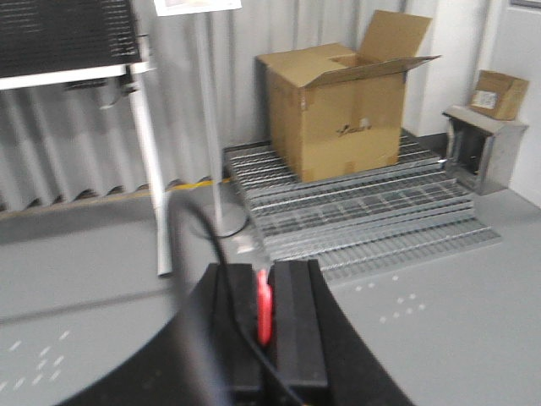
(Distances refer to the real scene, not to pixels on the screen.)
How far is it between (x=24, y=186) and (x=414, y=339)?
75.12 inches

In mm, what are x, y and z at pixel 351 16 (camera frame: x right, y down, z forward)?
(466, -883, 2203)

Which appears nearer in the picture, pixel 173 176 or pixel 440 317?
pixel 440 317

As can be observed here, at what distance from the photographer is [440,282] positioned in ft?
5.197

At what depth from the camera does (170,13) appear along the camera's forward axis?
1416 millimetres

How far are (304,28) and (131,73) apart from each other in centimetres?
117.2

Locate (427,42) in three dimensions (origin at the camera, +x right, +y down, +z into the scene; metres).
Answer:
(0.874, -0.753, 2.229)

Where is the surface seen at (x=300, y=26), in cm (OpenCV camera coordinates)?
(19.9, -82.3, 218.1)

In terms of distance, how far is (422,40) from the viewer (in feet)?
5.637

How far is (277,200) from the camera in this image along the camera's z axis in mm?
1845

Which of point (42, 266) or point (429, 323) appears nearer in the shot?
point (429, 323)

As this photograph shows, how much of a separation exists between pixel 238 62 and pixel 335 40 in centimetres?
54.2

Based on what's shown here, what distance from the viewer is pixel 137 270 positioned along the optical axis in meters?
1.713

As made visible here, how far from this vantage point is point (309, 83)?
158.5 centimetres

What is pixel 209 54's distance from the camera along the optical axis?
205.4 cm

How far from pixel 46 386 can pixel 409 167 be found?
1682 millimetres

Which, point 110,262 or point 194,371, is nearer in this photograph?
point 194,371

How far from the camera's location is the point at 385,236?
5.913ft

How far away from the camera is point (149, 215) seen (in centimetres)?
206.3

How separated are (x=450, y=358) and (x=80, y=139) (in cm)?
179.7

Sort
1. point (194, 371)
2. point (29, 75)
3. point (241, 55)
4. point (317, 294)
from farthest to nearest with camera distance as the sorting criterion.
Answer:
point (241, 55) > point (29, 75) > point (317, 294) > point (194, 371)

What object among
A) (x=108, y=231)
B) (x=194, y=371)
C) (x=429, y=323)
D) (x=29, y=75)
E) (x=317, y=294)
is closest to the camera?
(x=194, y=371)

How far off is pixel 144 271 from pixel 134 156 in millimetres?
694
